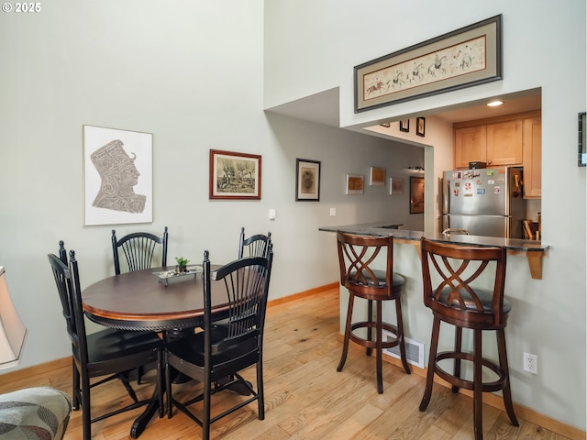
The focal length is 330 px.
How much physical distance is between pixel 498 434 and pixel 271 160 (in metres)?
3.11

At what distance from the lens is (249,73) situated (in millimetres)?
3553

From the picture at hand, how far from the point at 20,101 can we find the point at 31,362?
6.22 feet

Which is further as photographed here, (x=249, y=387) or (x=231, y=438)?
(x=249, y=387)

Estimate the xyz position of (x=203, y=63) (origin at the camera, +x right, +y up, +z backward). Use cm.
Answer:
(-89, 154, -322)

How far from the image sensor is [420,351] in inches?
96.0

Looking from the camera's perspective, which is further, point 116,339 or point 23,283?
point 23,283

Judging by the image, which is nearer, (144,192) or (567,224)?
(567,224)

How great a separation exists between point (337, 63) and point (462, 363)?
2553 mm

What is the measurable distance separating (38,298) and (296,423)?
6.85 ft

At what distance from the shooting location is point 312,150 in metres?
4.29

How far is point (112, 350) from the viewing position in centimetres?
178

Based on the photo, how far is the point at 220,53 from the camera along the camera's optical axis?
3.35 m

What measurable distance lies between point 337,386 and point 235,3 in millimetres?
3718

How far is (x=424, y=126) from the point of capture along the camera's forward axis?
3996mm

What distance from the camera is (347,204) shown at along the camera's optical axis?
4801 millimetres

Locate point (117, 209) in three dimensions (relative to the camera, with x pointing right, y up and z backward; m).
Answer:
(-1.48, 0.09, -2.76)

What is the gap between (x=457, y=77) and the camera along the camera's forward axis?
214 centimetres

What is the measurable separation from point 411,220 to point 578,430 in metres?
4.47

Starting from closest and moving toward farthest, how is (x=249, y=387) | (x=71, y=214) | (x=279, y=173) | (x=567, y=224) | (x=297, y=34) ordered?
(x=567, y=224)
(x=249, y=387)
(x=71, y=214)
(x=297, y=34)
(x=279, y=173)

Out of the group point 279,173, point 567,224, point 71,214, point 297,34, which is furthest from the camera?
point 279,173

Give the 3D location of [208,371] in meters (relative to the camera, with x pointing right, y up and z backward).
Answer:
(-0.43, -0.76, -1.64)

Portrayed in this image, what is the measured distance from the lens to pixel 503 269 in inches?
64.7
